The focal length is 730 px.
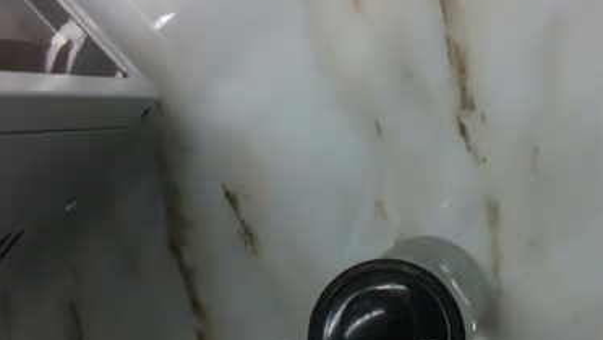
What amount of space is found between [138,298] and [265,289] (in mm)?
87

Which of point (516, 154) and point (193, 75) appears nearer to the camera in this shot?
point (516, 154)

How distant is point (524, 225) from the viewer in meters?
0.375

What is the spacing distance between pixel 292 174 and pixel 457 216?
98 millimetres

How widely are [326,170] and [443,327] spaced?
0.152m

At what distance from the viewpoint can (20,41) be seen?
36.4 centimetres

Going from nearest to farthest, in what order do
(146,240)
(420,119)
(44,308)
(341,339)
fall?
(341,339) → (420,119) → (146,240) → (44,308)

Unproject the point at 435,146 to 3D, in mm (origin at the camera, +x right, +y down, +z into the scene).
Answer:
(72, -13, 390)

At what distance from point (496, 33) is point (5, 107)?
235mm

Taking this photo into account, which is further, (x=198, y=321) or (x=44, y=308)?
(x=44, y=308)

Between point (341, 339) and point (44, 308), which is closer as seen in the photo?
point (341, 339)

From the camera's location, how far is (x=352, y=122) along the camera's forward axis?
406 mm

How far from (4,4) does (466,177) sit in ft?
0.828

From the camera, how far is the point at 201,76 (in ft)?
1.439

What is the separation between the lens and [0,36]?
1.159 feet

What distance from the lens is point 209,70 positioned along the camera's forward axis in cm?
43.6

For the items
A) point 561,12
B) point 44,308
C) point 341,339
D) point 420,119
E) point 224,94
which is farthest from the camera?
point 44,308

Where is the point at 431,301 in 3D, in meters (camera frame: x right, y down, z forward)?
(0.051, 0.052, 0.284)

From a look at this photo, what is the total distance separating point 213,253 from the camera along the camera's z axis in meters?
0.446

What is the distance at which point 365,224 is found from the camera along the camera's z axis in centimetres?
40.8

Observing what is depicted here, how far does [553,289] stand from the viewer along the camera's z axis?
37.2cm

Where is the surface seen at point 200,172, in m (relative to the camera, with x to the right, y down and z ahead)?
(-0.060, 0.001, 0.445)

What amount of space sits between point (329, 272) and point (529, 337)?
0.115 metres
